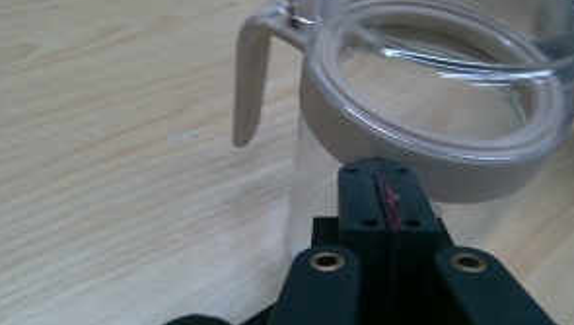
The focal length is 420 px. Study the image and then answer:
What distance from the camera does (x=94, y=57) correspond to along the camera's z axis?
26.4 cm

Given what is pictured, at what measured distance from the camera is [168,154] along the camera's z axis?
21.5cm

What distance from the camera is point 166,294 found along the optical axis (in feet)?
0.544

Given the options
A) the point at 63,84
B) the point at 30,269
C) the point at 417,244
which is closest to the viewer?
the point at 417,244

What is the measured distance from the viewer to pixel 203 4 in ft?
1.047

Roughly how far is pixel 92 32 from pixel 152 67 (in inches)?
2.12

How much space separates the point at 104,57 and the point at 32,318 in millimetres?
160

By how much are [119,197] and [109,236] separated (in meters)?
0.020

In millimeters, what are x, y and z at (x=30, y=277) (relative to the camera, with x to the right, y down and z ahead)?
(-96, 43, 168)

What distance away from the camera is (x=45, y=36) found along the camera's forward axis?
0.903ft

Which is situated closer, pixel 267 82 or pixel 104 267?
pixel 104 267

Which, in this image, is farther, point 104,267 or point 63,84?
point 63,84

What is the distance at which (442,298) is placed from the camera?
0.066m

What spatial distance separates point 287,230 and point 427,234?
11.5 centimetres

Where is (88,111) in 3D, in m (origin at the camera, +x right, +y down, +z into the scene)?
(-0.102, -0.026, 0.232)

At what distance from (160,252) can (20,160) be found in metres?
0.084

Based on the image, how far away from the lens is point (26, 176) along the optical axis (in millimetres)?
201

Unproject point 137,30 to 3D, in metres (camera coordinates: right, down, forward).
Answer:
(-0.097, -0.086, 0.289)

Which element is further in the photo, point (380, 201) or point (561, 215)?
point (561, 215)

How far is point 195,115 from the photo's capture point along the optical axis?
236mm

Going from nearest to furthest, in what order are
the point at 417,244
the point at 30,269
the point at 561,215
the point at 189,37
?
the point at 417,244, the point at 30,269, the point at 561,215, the point at 189,37

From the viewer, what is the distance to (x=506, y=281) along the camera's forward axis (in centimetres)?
6.0

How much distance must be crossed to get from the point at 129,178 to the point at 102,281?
0.052 m
